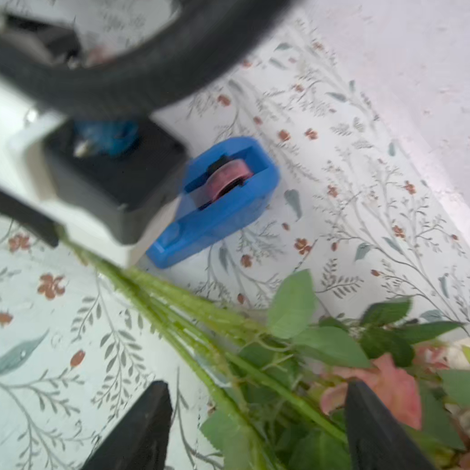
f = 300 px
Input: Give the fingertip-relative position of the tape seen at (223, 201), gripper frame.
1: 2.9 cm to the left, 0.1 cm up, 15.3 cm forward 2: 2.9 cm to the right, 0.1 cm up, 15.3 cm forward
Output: 1: 2.9 cm to the left, 0.1 cm up, 15.3 cm forward
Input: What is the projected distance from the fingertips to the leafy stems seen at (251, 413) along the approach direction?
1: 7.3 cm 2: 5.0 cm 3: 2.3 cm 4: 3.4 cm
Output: 2: 5.0 cm
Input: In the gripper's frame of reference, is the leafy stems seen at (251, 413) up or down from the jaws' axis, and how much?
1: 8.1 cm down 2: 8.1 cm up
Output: 1: 8.1 cm down
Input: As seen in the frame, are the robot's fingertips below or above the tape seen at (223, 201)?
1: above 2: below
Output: 2: below
